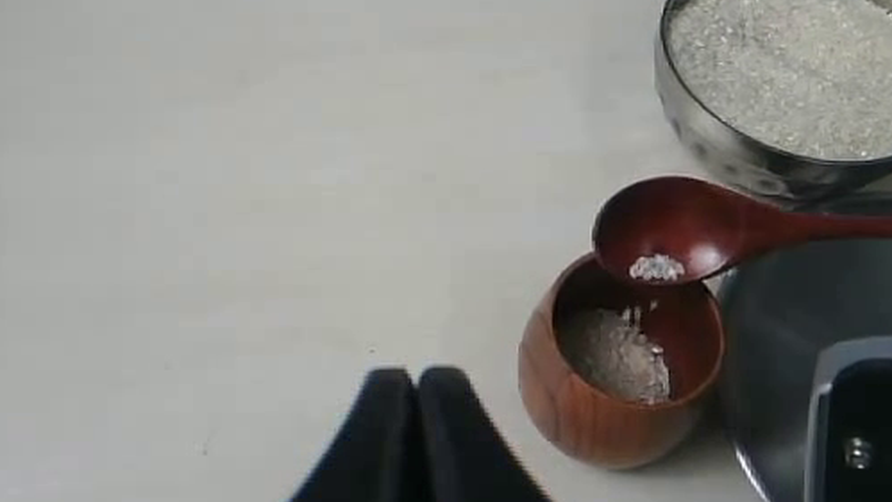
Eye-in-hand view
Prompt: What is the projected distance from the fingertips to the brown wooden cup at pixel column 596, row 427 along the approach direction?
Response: approximately 177 millimetres

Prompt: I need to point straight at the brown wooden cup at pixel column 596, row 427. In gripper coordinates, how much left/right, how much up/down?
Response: right 69 millimetres, down 122 millimetres

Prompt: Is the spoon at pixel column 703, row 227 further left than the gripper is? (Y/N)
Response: N

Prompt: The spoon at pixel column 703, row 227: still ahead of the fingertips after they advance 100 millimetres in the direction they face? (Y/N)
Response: Y

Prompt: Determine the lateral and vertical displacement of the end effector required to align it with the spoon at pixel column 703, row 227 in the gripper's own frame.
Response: right 108 millimetres, down 51 millimetres

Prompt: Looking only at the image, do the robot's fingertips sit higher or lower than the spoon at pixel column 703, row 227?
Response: lower

